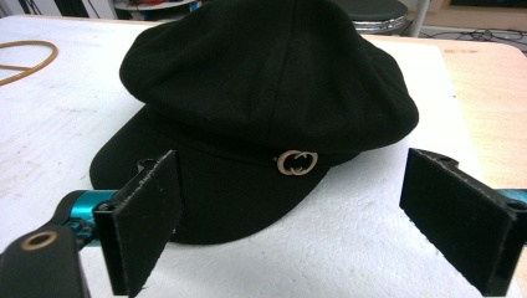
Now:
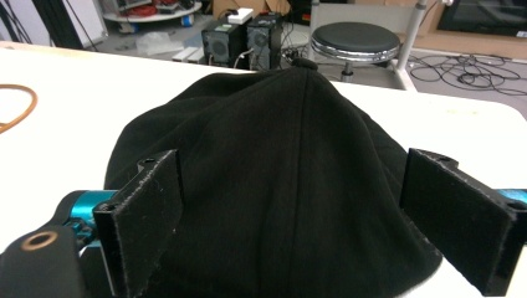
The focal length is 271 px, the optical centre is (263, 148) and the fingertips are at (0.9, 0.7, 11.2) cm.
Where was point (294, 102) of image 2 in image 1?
[285, 4]
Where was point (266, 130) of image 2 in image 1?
[260, 25]
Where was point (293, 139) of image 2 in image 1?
[284, 32]
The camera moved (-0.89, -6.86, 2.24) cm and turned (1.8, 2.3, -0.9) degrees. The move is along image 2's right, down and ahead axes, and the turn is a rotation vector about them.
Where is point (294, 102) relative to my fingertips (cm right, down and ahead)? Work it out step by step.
Same point in image 1: (285, 4)
Lens distortion: small
With the camera's turn undone = (285, 4) rotated by (-1.8, -2.3, 0.9) degrees = (276, 15)
Parallax in y = 15 − 102 = -87 px
Pixels from centre = 15 − 148 = -133 px
Depth = (focal length × move down − pixels from centre × move ahead) / parallax = (271 × (-6.86) − (-133) × 2.24) / (-87) = (-1859.06 − (-297.92)) / (-87) = -1561.14 / (-87) = 17.9 cm
Right of the camera = (x − centre x) × depth / focal length = (294 − 263) × 17.9 / 271 = 2.0 cm
Down from the camera = (y − centre y) × depth / focal length = (102 − 148) × 17.9 / 271 = -3.0 cm
Offset = (right, down, depth) − fingertips = (2.0, -3.0, 17.9) − (0.9, 0.7, 11.2) = (1.1, -3.7, 6.7) cm
Would the fingertips close on that exact spot? no
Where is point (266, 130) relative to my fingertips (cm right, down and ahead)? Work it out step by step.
Same point in image 1: (260, 25)
Lens distortion: small
With the camera's turn undone = (260, 25) rotated by (-1.8, -2.3, 0.9) degrees = (251, 35)
Parallax in y = 35 − 130 = -95 px
Pixels from centre = 35 − 148 = -113 px
Depth = (focal length × move down − pixels from centre × move ahead) / parallax = (271 × (-6.86) − (-113) × 2.24) / (-95) = (-1859.06 − (-253.12)) / (-95) = -1605.94 / (-95) = 16.9 cm
Right of the camera = (x − centre x) × depth / focal length = (266 − 263) × 16.9 / 271 = 0.2 cm
Down from the camera = (y − centre y) × depth / focal length = (130 − 148) × 16.9 / 271 = -1.1 cm
Offset = (right, down, depth) − fingertips = (0.2, -1.1, 16.9) − (0.9, 0.7, 11.2) = (-0.7, -1.8, 5.7) cm
Would the fingertips close on that exact spot? no
